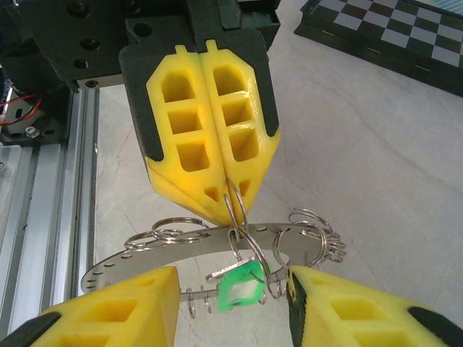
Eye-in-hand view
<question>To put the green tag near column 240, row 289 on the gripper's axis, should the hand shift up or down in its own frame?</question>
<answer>The gripper should go down.</answer>
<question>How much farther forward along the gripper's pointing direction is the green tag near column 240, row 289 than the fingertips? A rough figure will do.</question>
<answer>2 cm more.</answer>
